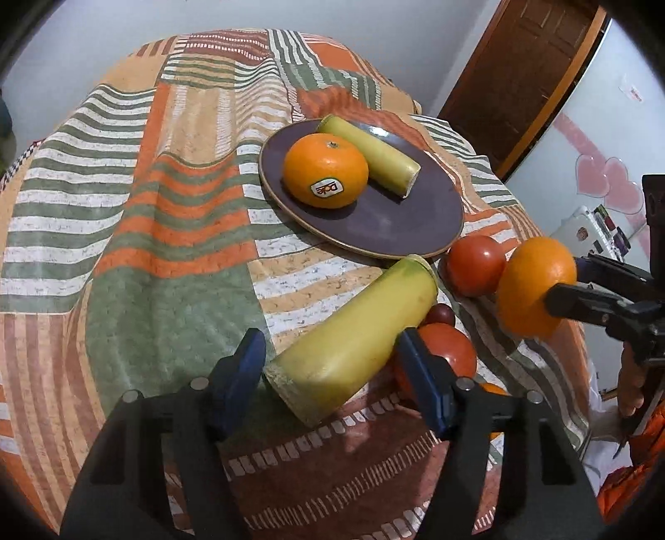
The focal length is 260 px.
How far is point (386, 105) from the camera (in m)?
0.432
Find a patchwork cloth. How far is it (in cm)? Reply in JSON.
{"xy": [146, 246], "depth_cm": 12.1}
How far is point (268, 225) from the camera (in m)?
0.167
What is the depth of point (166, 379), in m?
0.094
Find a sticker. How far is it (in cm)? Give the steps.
Position in the image: (324, 188)
Edges: (313, 193), (340, 182)
Span in the image = √((340 - 313)² + (193 - 182)²) = 29 px
Actual span ≈ 1.9 cm
Distance from the camera = focal length × actual span / span in the image = 260 × 1.9 / 29 = 17.0 cm
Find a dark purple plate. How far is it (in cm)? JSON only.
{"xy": [384, 225], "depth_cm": 20.1}
